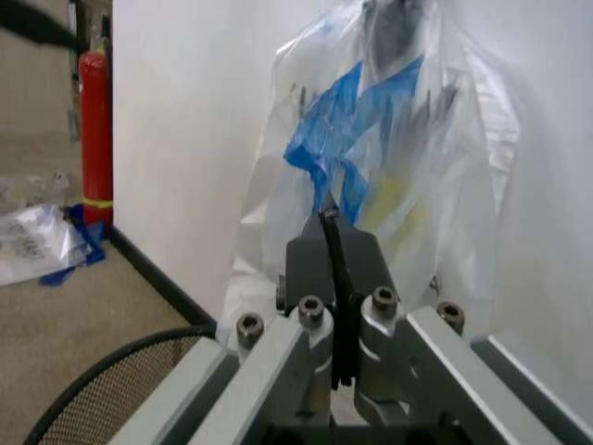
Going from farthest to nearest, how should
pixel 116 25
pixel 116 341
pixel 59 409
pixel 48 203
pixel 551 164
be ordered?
pixel 48 203, pixel 116 25, pixel 116 341, pixel 551 164, pixel 59 409

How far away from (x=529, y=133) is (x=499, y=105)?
0.167 ft

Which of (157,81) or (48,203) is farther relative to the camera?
(48,203)

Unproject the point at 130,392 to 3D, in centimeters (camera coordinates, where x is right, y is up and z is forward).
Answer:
(-16.1, -12.4, 29.4)

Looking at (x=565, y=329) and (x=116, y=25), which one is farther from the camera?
(x=116, y=25)

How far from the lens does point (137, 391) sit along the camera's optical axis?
0.985 ft

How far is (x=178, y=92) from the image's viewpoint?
688mm

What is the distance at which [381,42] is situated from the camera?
14.50 inches

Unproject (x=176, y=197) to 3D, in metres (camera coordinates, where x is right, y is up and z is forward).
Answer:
(-0.285, 0.049, 0.733)

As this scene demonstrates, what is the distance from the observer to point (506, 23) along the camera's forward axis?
333mm

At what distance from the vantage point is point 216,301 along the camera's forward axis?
2.247ft

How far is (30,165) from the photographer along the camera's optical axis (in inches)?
50.65

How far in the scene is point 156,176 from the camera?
777mm

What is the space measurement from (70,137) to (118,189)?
3.751 feet

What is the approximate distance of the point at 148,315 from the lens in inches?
29.46

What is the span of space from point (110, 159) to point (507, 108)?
102.3cm

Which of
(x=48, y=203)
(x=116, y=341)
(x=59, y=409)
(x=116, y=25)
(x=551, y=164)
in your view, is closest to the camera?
(x=59, y=409)

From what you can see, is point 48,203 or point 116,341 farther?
point 48,203

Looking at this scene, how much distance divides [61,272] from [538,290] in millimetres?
1014

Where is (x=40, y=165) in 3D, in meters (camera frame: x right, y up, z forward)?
(-1.113, 0.196, 1.309)

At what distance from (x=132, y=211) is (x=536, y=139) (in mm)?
914

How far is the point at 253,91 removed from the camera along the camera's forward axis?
557 mm

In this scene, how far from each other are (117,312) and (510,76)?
0.836 metres
